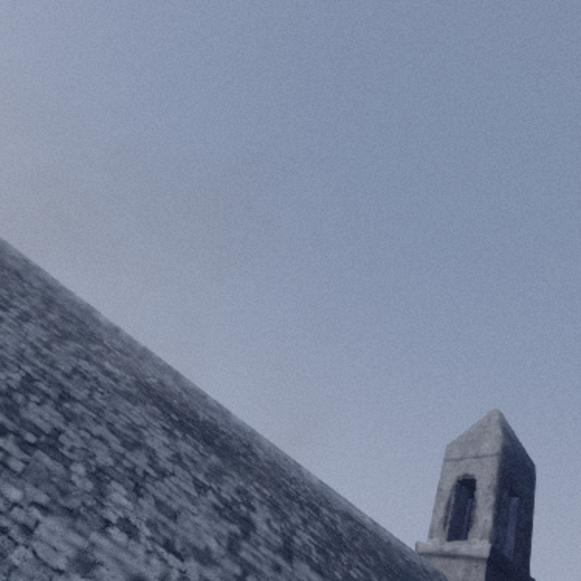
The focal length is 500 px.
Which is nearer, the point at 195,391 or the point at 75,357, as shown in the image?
the point at 75,357

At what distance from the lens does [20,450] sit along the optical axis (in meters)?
5.06

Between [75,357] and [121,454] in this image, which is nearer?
[121,454]

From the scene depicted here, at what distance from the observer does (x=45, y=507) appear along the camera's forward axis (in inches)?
188

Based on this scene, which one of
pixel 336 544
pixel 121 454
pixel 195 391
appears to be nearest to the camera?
pixel 121 454

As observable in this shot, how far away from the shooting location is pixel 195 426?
323 inches

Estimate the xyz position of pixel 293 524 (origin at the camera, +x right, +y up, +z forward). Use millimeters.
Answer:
(32, -3367, 7930)

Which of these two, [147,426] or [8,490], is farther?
[147,426]

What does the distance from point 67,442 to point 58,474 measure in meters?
0.53

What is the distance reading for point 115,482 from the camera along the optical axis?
5712 mm

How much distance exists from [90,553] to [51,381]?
2306 mm

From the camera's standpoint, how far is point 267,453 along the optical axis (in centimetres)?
932

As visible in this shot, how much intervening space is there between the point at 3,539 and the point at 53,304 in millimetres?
4442

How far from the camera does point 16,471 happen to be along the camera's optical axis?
481 centimetres

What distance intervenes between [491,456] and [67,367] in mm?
9271

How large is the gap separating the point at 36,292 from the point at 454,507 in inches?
387

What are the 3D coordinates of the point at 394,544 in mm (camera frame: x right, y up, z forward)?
(1922, -4632, 10124)

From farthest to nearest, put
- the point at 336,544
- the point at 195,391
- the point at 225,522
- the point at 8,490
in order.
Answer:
the point at 195,391 > the point at 336,544 > the point at 225,522 > the point at 8,490

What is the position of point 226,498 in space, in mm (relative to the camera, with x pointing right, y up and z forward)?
(-866, -2716, 7152)

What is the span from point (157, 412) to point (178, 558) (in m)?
2.46

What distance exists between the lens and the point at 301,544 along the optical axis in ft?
25.0

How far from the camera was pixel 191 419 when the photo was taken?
830 centimetres

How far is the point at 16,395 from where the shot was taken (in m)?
5.64
